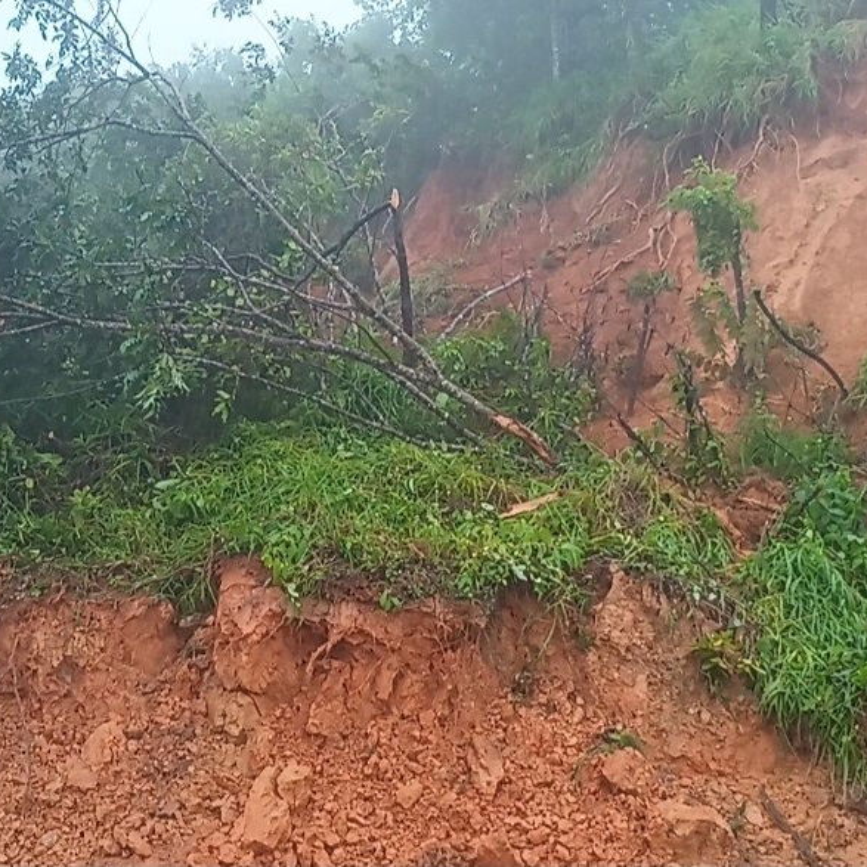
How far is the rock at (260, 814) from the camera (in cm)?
375.4
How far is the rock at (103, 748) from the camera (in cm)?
410.5
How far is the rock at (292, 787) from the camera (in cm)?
385.2
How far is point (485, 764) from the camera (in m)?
3.94
